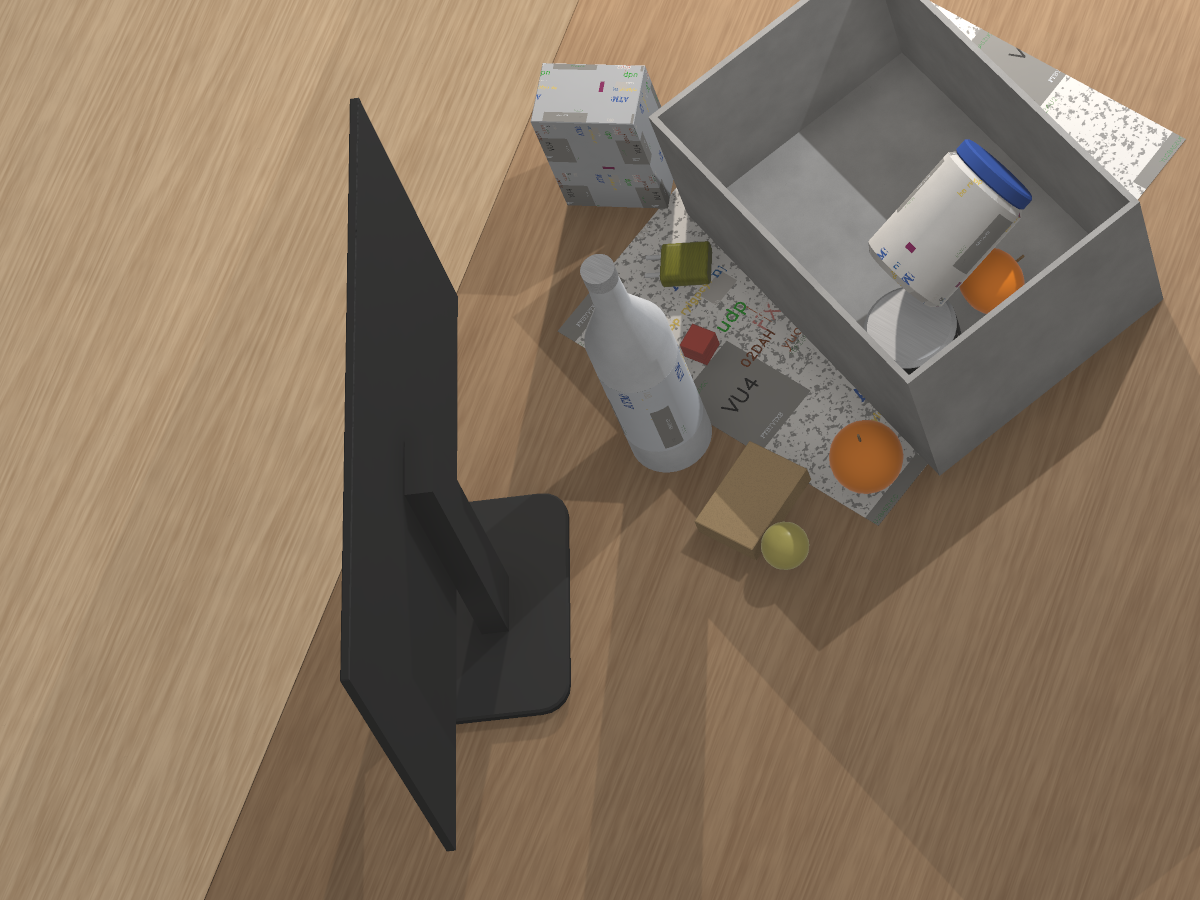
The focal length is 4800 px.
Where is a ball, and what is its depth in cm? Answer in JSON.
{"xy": [785, 545], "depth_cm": 423.0}
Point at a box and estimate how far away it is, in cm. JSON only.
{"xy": [601, 135], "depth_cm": 437.2}
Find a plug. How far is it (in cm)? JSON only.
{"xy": [684, 264], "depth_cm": 441.7}
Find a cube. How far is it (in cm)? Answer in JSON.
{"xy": [699, 344], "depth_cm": 436.6}
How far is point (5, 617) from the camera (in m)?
5.361
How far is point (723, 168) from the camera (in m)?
4.440
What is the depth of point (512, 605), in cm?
429.8
